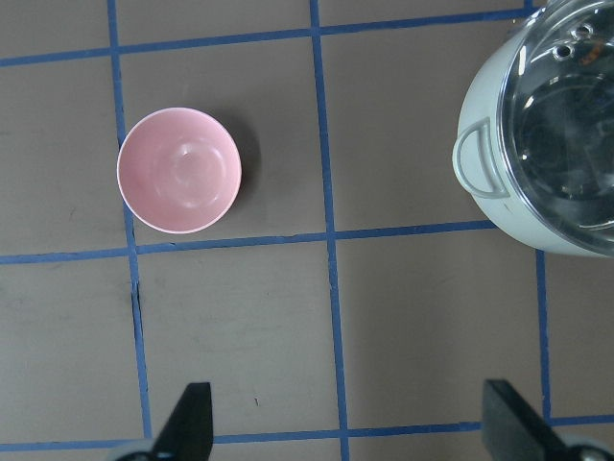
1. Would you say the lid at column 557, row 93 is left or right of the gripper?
Right.
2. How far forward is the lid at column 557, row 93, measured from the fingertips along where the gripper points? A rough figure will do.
Approx. 323 mm.
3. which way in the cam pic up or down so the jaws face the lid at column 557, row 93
Up.
